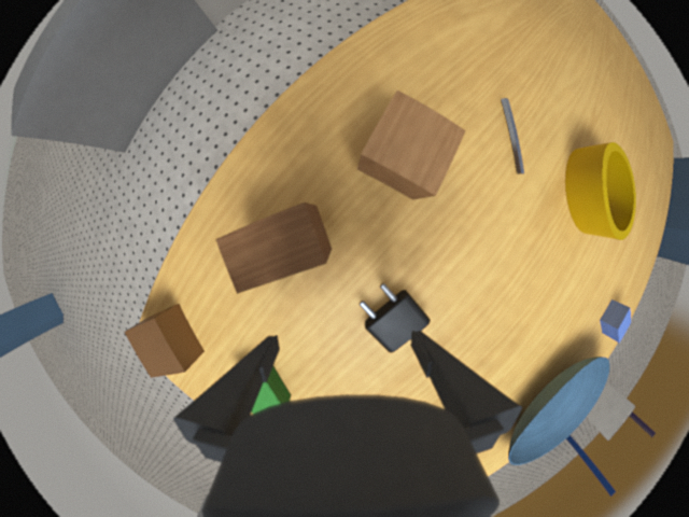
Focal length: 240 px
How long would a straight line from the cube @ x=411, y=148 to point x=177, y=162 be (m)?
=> Roughly 1.033 metres.
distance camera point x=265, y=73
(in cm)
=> Maybe 70.0 centimetres.
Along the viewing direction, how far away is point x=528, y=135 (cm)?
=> Close to 14.6 centimetres.
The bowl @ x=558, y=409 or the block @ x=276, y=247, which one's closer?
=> The closer one is the block.
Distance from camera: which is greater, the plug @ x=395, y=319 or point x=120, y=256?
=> Point x=120, y=256 is farther.
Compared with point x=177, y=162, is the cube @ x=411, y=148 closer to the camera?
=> yes
